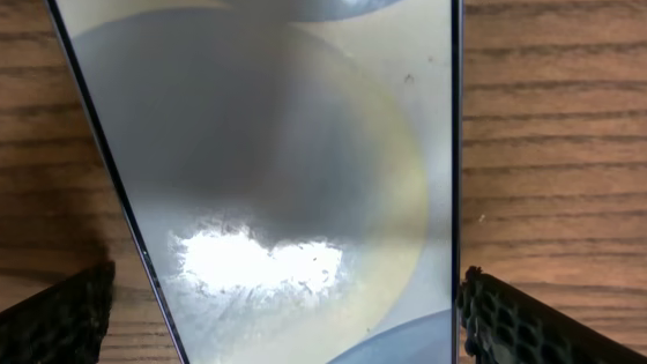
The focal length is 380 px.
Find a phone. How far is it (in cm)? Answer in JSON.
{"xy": [262, 58], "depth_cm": 7.3}
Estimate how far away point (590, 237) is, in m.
0.108
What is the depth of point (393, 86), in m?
0.077
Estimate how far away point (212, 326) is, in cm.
9.7
